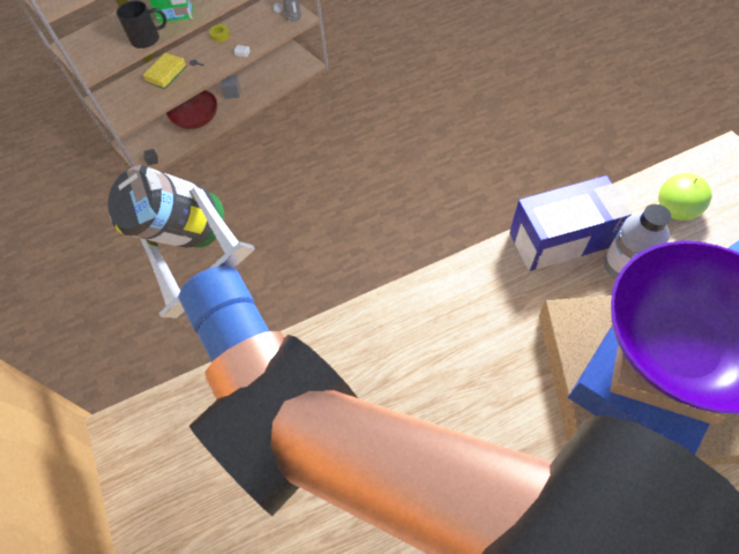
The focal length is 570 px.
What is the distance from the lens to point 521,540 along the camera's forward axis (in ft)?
0.97

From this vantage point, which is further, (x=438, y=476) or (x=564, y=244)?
(x=564, y=244)

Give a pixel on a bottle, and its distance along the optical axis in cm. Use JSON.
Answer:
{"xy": [637, 237], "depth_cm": 65.6}

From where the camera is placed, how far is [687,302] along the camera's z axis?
1.877 feet

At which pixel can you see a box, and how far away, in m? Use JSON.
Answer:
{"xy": [567, 223], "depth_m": 0.684}

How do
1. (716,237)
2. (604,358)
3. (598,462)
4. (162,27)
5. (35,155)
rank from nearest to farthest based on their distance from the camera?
(598,462) → (604,358) → (716,237) → (162,27) → (35,155)

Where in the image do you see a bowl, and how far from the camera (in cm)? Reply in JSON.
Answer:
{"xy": [682, 322], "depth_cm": 56.4}

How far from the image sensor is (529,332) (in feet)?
2.28

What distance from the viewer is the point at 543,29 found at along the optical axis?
2.11 m

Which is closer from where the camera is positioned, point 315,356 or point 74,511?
point 315,356

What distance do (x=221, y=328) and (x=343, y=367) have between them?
21.5cm

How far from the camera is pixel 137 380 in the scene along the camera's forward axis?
1.49 meters

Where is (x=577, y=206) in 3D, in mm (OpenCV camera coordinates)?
(256, -87, 696)

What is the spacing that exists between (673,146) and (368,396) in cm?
159.0

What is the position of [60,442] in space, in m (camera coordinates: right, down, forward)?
(-0.318, 0.171, 0.582)

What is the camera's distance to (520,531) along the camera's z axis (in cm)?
30.0

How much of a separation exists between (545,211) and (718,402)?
286 mm

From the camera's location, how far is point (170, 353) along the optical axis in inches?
60.14

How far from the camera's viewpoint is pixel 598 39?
6.769 ft

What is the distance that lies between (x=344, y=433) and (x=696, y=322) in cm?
38.3

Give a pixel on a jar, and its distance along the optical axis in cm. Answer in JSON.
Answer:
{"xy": [159, 209], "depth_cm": 53.0}
